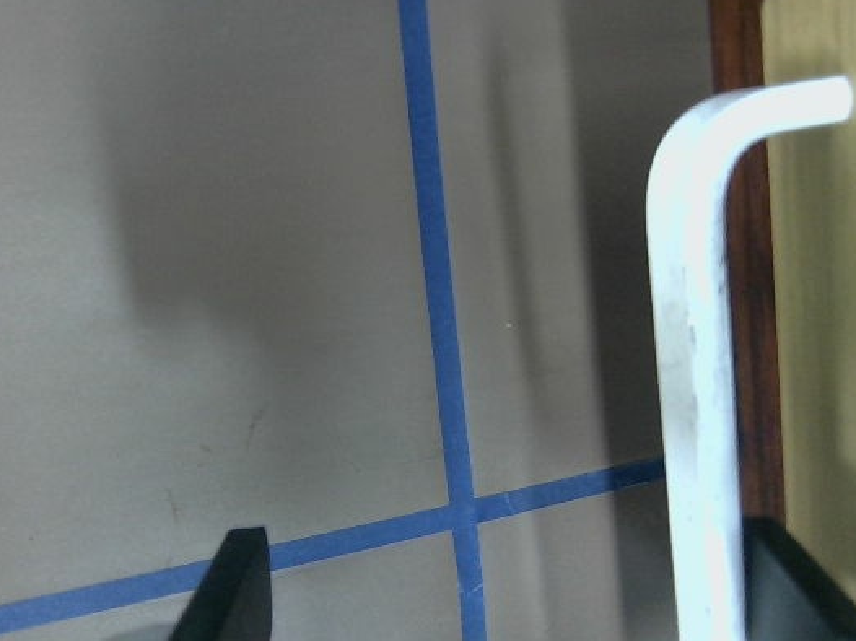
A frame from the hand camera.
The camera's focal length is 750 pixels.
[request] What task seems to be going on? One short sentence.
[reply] The gripper seems to be reaching for a white handle.
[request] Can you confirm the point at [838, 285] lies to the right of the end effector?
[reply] yes
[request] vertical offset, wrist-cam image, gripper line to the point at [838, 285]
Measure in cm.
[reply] up by 5.5 centimeters
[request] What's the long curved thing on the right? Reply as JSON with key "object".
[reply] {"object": "white handle"}
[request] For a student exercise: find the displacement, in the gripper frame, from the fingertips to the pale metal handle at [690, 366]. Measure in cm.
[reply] right by 3.4 centimeters, up by 4.2 centimeters, back by 1.8 centimeters
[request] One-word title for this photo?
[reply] Handle
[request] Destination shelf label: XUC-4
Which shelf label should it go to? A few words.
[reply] Shelf XUC-4
